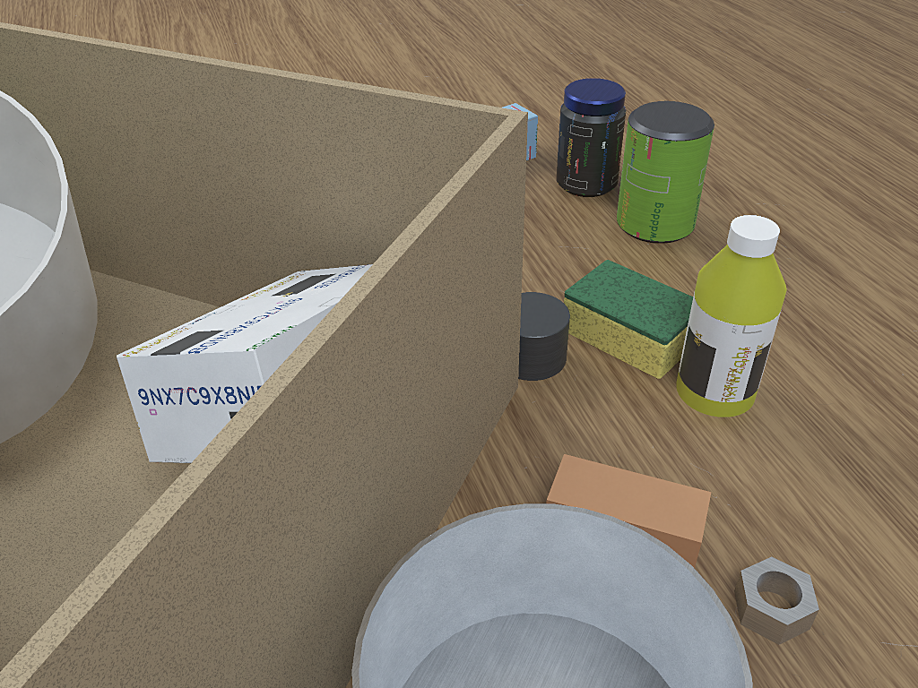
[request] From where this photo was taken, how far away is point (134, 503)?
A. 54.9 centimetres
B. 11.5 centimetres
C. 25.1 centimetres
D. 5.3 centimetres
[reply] A
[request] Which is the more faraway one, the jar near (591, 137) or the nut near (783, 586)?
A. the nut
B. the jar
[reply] B
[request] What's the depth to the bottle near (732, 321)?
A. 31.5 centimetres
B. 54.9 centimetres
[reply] B
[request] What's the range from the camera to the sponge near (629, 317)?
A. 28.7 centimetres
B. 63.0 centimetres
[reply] B
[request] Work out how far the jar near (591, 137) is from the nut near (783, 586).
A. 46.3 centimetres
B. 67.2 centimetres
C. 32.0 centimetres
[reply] A
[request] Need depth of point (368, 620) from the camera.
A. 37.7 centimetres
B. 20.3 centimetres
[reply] A
